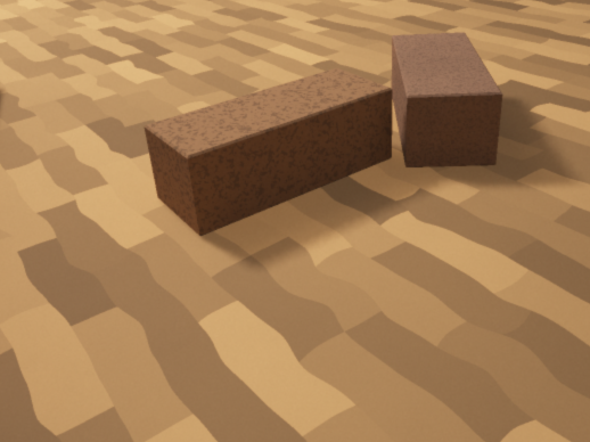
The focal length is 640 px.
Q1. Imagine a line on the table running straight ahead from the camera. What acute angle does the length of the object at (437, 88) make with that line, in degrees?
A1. Approximately 6 degrees

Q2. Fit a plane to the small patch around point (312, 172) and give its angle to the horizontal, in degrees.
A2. Approximately 90 degrees

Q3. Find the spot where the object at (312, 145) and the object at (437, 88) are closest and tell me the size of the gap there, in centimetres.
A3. Approximately 0.5 cm

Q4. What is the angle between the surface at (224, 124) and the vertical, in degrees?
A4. Approximately 90 degrees

